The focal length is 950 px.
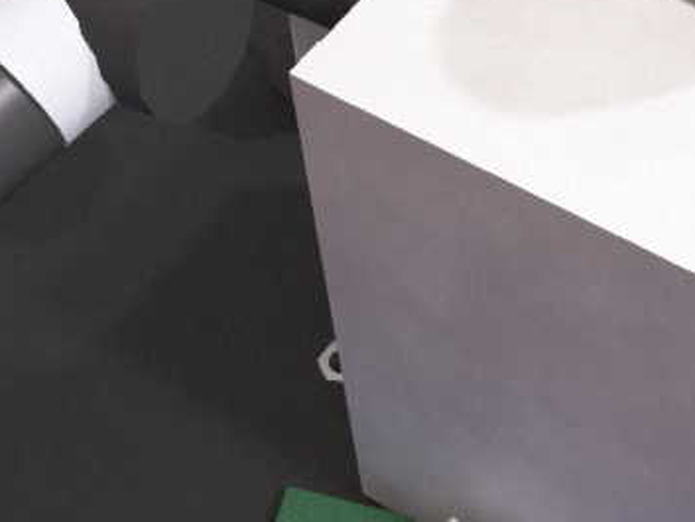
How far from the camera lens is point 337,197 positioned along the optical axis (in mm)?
368

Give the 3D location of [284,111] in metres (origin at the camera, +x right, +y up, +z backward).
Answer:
(-0.055, 0.131, -0.862)

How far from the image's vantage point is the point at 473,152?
0.301m

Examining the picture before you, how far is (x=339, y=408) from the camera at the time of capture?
2.323 feet

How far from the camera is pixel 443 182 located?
1.036 feet

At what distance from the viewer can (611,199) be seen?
287mm

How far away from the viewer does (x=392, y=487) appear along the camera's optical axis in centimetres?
61.6

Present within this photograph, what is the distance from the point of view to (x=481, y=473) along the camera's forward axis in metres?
0.500

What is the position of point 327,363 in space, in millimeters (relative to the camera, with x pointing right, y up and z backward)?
(-14, -76, -711)

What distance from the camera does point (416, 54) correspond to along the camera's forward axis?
1.069ft

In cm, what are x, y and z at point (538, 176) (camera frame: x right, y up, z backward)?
(5.9, 2.6, -29.4)

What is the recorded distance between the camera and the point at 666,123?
0.993 feet
